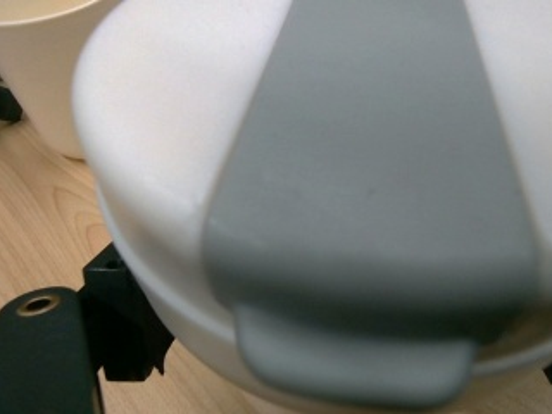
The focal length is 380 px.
The range from the camera to point (430, 156) is 2.0in.
Point (49, 102) appears at a camera distance of 8.9in.
The depth at point (107, 73) is 2.5in.
Along the camera's viewing axis, point (18, 263) is 8.3in out.
